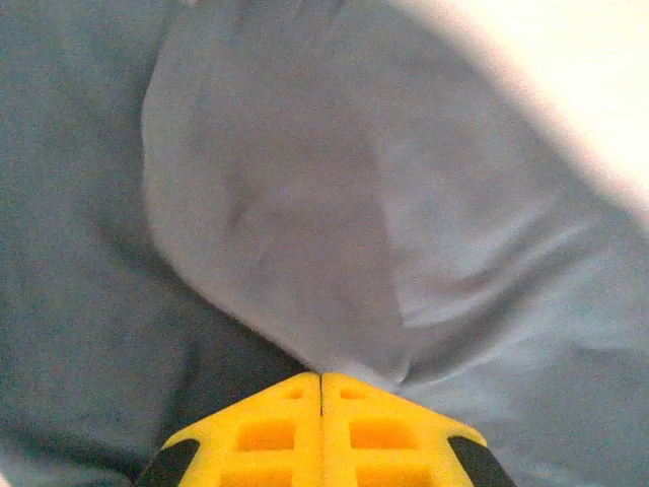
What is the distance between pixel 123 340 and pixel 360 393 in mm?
168

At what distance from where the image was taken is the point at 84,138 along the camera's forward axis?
19.6 centimetres

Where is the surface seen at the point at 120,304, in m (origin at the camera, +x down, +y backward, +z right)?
(0.031, -0.204, -0.102)

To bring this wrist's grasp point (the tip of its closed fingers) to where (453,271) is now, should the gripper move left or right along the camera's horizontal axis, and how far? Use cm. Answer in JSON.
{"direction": "right", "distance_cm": 8.9}

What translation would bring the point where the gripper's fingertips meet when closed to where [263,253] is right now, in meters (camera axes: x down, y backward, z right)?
(-0.031, -0.133, -0.032)

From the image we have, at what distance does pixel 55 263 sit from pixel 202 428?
0.17m

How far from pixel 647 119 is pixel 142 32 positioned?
1.304 feet

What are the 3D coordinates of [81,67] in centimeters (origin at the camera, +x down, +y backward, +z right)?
(-8.8, -19.5, -11.8)

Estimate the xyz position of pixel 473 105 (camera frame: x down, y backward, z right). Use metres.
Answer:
(-0.098, -0.277, 0.108)

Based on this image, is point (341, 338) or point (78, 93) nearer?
point (78, 93)

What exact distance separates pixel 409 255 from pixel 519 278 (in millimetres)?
94

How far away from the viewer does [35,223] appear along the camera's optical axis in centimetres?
19.1

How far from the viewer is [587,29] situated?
312 mm

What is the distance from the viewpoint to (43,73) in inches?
7.48

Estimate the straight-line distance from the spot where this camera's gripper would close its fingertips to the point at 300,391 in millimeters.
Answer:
14

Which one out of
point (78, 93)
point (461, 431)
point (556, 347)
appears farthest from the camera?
point (556, 347)

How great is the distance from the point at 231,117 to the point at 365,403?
0.603 ft

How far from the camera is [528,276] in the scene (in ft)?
0.95

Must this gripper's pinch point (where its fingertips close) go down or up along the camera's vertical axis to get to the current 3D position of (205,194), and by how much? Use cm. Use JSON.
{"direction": "up", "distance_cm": 6.2}

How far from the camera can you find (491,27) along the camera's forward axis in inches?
11.02

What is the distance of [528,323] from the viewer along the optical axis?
0.936 ft

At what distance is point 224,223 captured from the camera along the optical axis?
0.717ft

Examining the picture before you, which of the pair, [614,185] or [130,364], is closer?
[130,364]

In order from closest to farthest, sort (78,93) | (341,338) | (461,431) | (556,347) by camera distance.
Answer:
(461,431) < (78,93) < (341,338) < (556,347)

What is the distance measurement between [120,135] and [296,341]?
5.74 inches

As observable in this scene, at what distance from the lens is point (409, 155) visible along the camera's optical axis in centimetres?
25.9

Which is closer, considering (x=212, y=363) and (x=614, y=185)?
(x=212, y=363)
